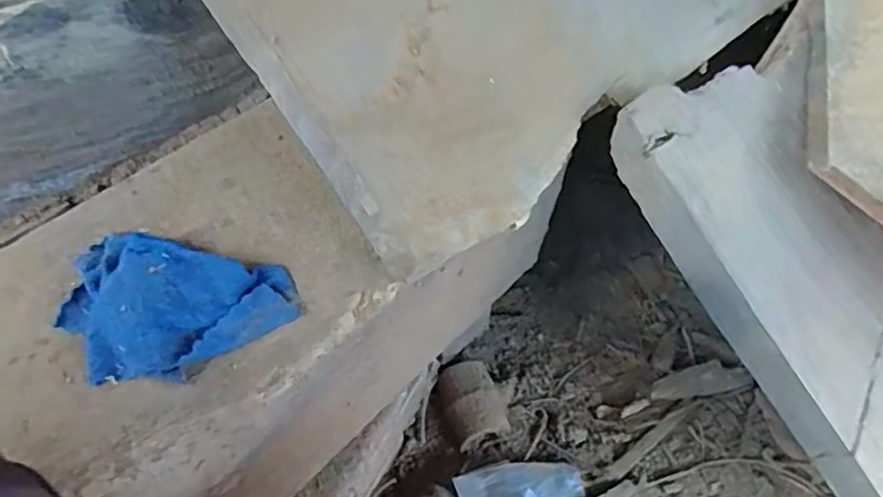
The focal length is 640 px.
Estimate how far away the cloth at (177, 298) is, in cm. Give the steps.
Edges: (55, 320), (301, 309)
True size ~ 18.3 cm
Size in the image = sqrt((301 - 55)**2 + (320 - 309)**2) = 246 px
Distance = focal length * true size / size in the image = 640 * 18.3 / 246 = 47.6 cm
